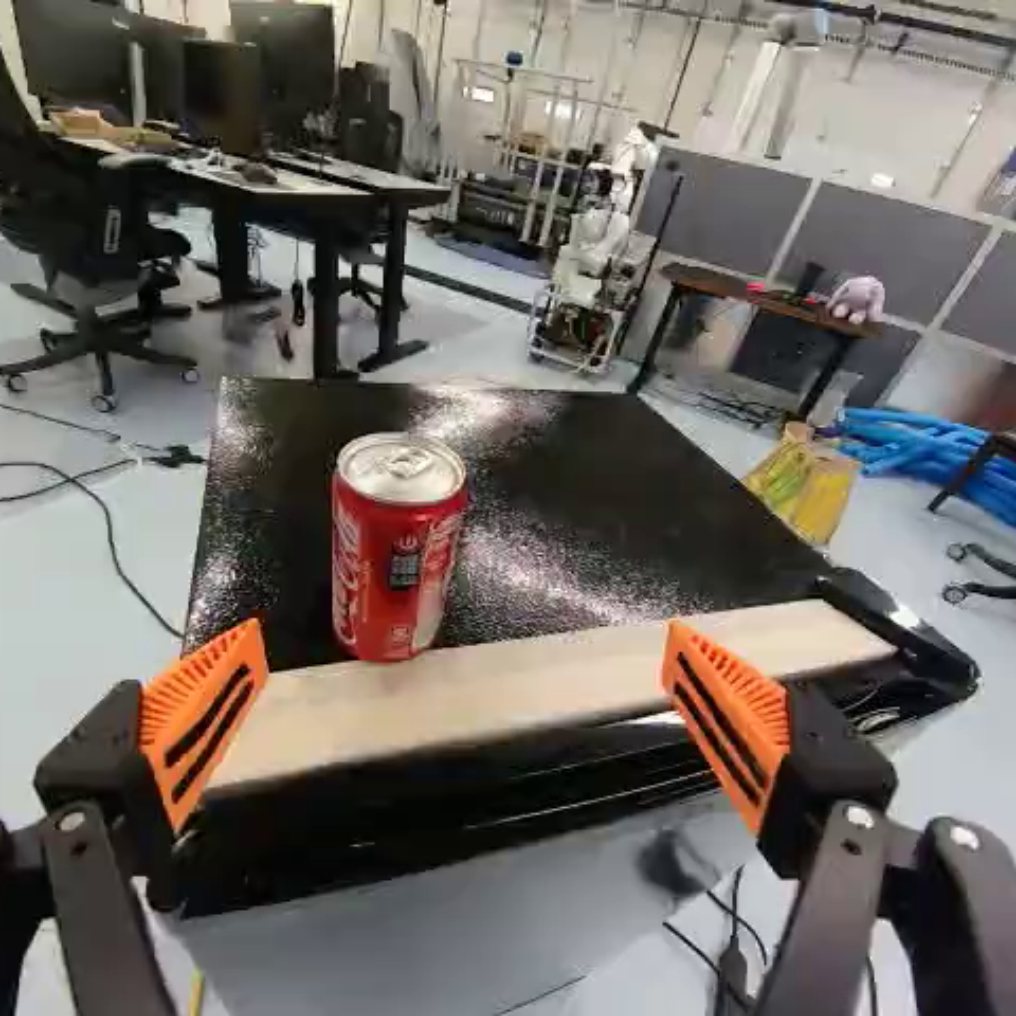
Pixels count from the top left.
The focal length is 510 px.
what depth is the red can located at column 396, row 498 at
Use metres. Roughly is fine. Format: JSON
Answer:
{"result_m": 0.20}
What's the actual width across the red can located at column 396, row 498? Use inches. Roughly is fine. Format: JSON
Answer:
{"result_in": 2}
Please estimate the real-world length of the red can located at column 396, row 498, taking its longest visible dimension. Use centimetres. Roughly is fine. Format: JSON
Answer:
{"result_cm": 11}
